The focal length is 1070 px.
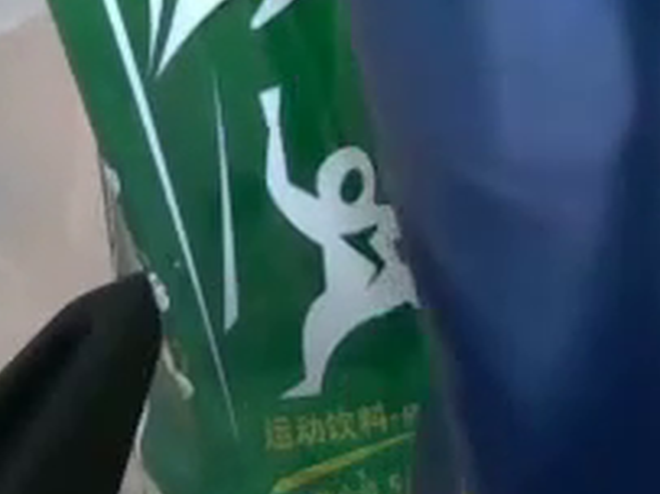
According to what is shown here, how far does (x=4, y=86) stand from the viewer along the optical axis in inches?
8.04

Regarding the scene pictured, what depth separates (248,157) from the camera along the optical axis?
0.489 feet

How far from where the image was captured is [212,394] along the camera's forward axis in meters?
0.167

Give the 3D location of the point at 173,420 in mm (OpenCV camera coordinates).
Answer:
(-24, 28, 174)

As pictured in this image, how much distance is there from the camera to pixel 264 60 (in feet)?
0.462

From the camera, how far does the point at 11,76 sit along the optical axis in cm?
20.5

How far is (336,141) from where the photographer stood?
146 millimetres

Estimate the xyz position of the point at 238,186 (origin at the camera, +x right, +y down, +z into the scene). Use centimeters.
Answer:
(-1.2, -0.8, 15.2)

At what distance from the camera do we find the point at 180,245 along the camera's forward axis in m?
0.158

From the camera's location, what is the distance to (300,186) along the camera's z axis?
15.0cm
